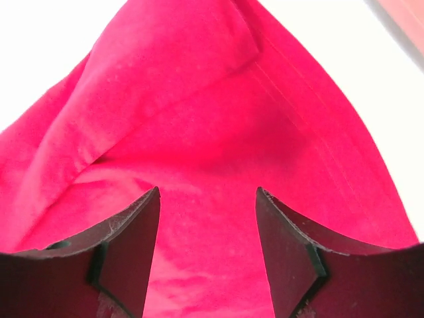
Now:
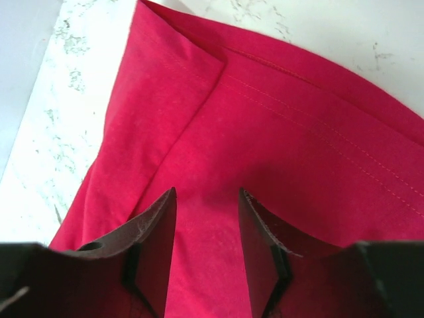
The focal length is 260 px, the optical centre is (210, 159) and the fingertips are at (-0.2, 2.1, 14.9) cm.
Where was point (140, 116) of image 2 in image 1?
[155, 65]
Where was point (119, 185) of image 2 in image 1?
[99, 125]
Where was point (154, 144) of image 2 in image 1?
[154, 97]
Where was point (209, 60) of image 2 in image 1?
[250, 45]
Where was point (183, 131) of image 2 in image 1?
[190, 96]
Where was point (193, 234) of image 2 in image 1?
[171, 193]
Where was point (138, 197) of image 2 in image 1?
[115, 141]
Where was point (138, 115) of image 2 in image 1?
[153, 63]
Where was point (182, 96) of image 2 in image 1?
[209, 66]
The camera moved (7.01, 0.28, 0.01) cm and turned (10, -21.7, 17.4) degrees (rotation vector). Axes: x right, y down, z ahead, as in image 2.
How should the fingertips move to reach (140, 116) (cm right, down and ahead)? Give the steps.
Same point in image 1: (155, 65)
Lens distortion: small
Corrected for the turn = (155, 65) rotated by (-10, 21.7, -17.4) degrees = (236, 120)
Parallax in x = 236 - 140 = 96 px
Pixels from centre = 236 - 210 = 26 px
Depth = (focal length × move right - pixels from centre × move ahead) / parallax = (260 × 7.01 - 26 × 0.01) / 96 = (1822.6 - 0.26) / 96 = 1822.34 / 96 = 19.0 cm
Right of the camera = (x - centre x) × depth / focal length = (140 - 210) × 19.0 / 260 = -5.1 cm
Down from the camera = (y - centre y) × depth / focal length = (116 - 159) × 19.0 / 260 = -3.1 cm
From the fingertips = (right, down, depth) - fingertips = (-5.1, -3.1, 19.0) - (-0.2, 2.1, 14.9) = (-4.9, -5.2, 4.1) cm
Would the fingertips close on that exact spot? no
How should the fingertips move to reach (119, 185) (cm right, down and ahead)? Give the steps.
Same point in image 1: (99, 125)
Lens distortion: small
Corrected for the turn = (99, 125) rotated by (-10, 21.7, -17.4) degrees = (204, 189)
Parallax in x = 204 - 119 = 85 px
Pixels from centre = 204 - 210 = -6 px
Depth = (focal length × move right - pixels from centre × move ahead) / parallax = (260 × 7.01 - (-6) × 0.01) / 85 = (1822.6 - (-0.06)) / 85 = 1822.66 / 85 = 21.4 cm
Right of the camera = (x - centre x) × depth / focal length = (119 - 210) × 21.4 / 260 = -7.5 cm
Down from the camera = (y - centre y) × depth / focal length = (185 - 159) × 21.4 / 260 = 2.1 cm
From the fingertips = (right, down, depth) - fingertips = (-7.5, 2.1, 21.4) - (-0.2, 2.1, 14.9) = (-7.3, 0.0, 6.5) cm
Would the fingertips close on that exact spot? no
